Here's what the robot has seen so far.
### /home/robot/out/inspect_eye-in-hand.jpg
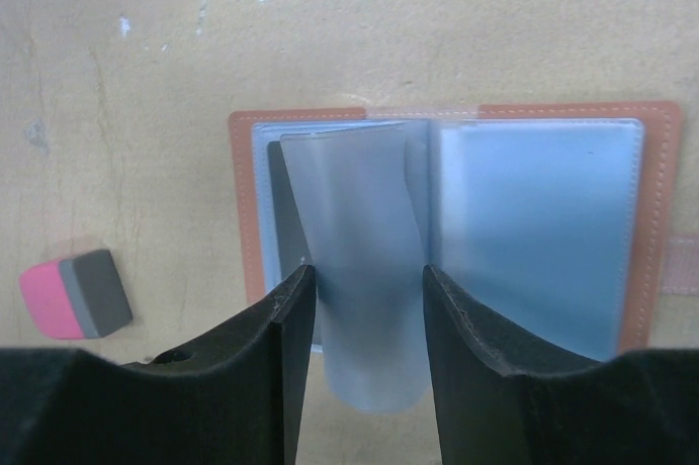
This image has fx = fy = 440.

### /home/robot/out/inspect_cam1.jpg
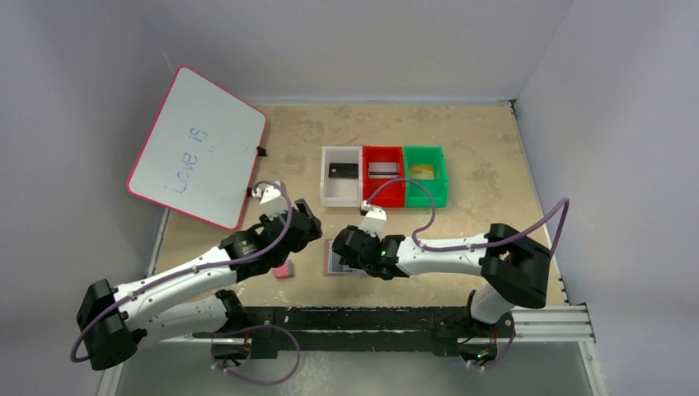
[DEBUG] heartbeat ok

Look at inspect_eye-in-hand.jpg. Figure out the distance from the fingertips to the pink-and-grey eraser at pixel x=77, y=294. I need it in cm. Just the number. 15.9
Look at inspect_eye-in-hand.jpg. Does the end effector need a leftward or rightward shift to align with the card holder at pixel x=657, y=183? right
